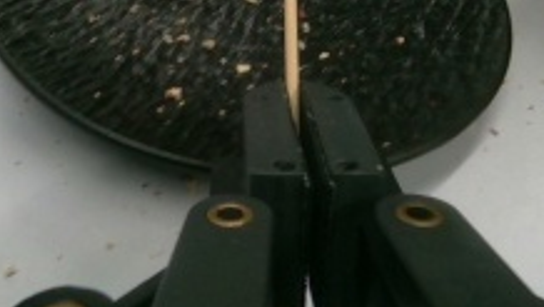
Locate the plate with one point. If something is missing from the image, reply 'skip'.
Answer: column 405, row 48
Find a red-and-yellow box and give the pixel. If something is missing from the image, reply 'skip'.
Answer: skip
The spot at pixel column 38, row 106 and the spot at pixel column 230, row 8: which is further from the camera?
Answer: spot at pixel column 230, row 8
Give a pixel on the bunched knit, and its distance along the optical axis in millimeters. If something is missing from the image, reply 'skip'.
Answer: skip
